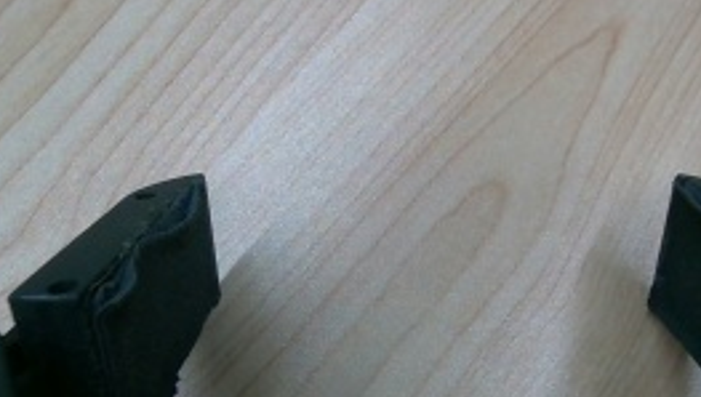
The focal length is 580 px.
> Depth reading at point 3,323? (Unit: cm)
Roughly 10.9 cm
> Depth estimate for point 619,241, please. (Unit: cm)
Roughly 10.7 cm
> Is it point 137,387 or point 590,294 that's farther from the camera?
Point 590,294
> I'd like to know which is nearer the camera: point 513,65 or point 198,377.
Point 198,377
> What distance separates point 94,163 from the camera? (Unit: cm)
Roughly 12.1 cm
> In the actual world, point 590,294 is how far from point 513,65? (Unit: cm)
Roughly 5.2 cm
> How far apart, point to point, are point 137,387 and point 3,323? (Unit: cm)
Roughly 5.3 cm
